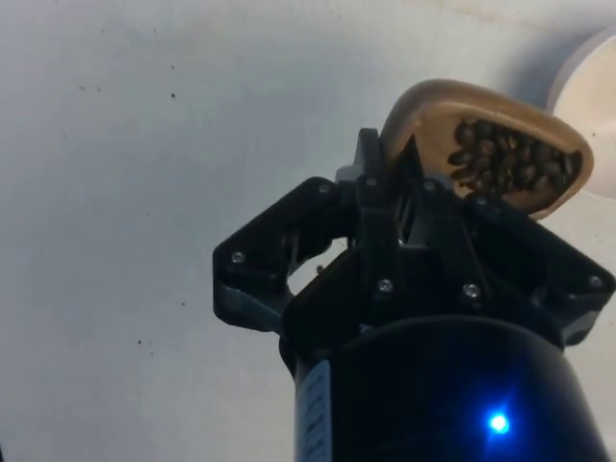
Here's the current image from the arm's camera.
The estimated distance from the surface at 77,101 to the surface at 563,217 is 37.4 cm.
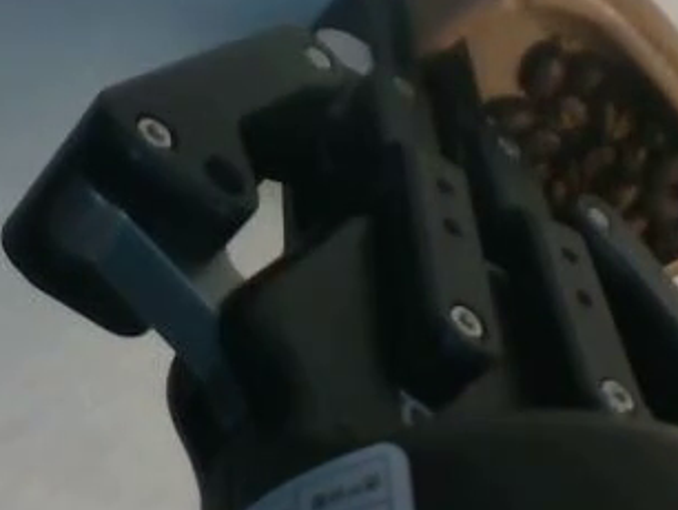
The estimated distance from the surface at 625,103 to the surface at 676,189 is 2.6 cm.
